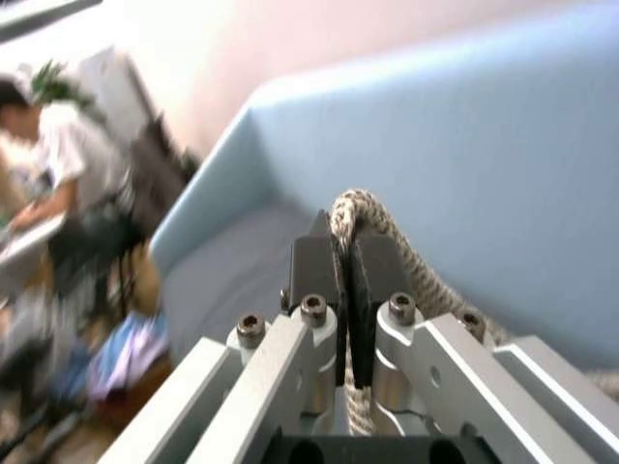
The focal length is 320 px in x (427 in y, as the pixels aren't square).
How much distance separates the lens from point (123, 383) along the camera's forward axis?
1.30 meters

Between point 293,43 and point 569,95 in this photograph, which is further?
point 293,43

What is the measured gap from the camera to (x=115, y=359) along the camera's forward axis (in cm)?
137.7

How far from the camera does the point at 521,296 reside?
0.58 meters

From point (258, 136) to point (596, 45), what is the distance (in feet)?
3.82

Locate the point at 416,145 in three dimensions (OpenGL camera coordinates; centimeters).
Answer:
(23.4, 13.9, -67.0)

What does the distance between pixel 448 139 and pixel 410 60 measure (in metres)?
0.15

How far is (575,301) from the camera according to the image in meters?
0.50

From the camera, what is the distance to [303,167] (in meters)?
1.15

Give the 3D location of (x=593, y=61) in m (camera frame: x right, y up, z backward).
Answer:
(0.362, 0.162, -0.395)

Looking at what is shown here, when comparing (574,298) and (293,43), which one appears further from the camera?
(293,43)

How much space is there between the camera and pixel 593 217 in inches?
17.35

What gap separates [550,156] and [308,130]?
693 millimetres

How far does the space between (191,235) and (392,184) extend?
3.132 ft

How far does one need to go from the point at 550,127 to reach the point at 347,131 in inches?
18.99

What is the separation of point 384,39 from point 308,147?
1.181 feet

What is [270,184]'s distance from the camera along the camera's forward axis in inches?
57.93

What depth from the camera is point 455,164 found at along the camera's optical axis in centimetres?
60.2

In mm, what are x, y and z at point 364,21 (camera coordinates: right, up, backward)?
(155, 425, -844)

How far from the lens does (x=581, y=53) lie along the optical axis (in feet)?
1.34

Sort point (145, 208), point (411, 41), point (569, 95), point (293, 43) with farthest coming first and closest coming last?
point (145, 208) > point (293, 43) > point (411, 41) > point (569, 95)

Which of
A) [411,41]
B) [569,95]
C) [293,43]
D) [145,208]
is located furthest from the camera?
[145,208]
